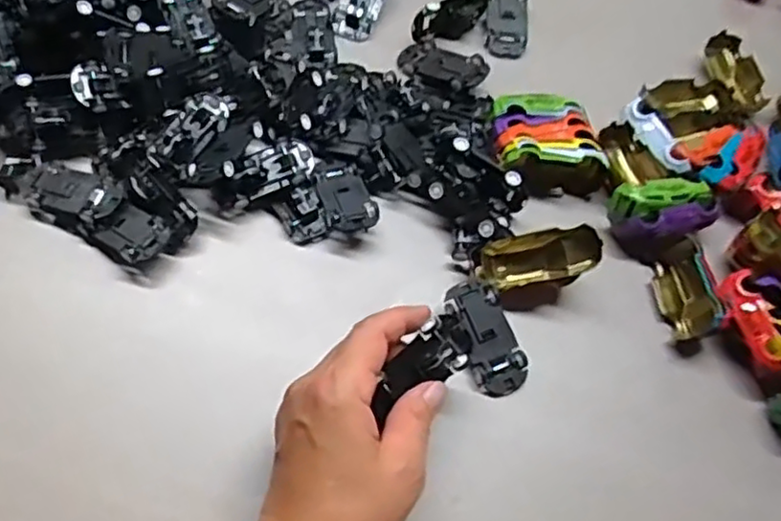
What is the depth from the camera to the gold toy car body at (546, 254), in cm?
40.7
